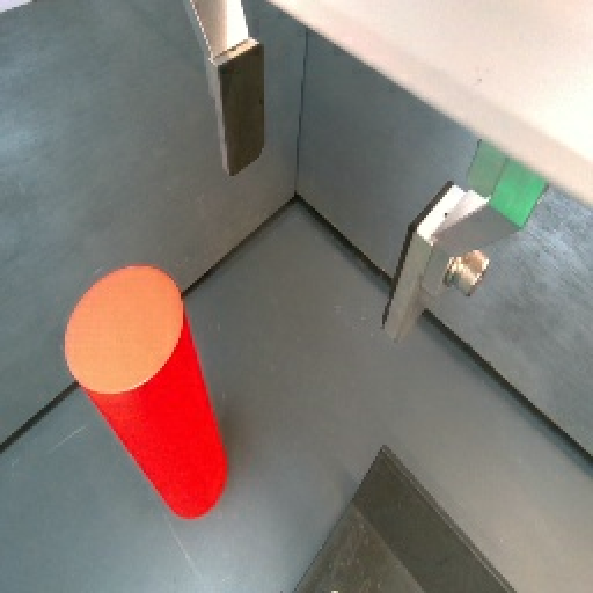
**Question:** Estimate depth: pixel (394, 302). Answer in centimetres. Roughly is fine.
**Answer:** 13cm

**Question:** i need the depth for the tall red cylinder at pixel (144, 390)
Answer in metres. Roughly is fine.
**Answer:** 0.15m

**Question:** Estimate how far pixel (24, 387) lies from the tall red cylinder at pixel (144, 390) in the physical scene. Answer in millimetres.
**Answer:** 204mm

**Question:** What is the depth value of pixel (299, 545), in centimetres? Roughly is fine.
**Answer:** 25cm

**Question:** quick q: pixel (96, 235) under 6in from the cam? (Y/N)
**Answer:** N

